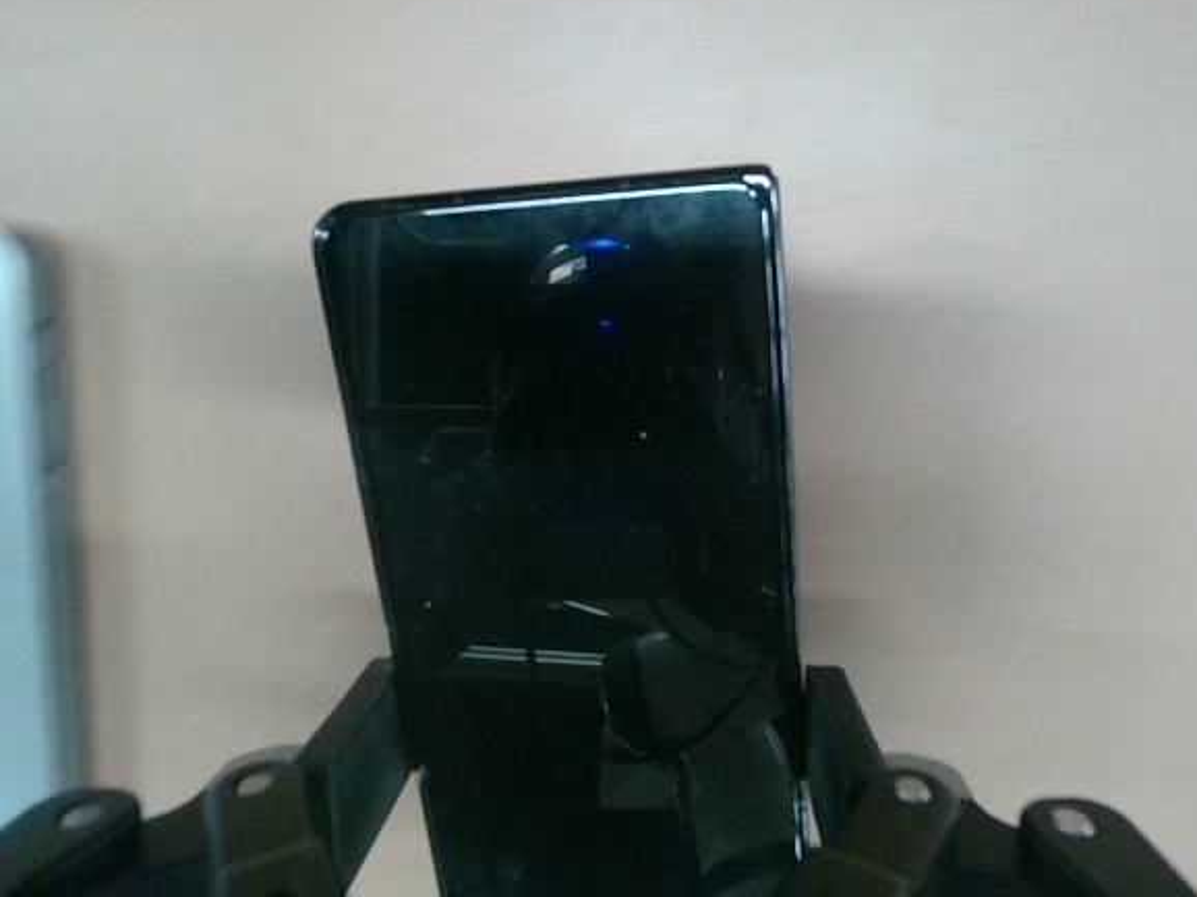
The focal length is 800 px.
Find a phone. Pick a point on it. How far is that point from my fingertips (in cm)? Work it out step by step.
Where the fingertips would meet: at (615, 694), depth ≈ 16.4 cm
Phone: at (560, 353), depth ≈ 11.5 cm
Ahead = object depth − fingertip depth = 11.5 − 16.4 = -4.9 cm
Right of the fingertips ≈ -0.5 cm
Down from the fingertips ≈ -6.7 cm
Total distance = √(ahead² + right² + down²) = √((-4.9)² + (-0.5)² + (-6.7)²) = 8.3 cm
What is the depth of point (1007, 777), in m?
0.20
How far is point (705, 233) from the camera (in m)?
0.11
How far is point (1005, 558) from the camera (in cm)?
18.7
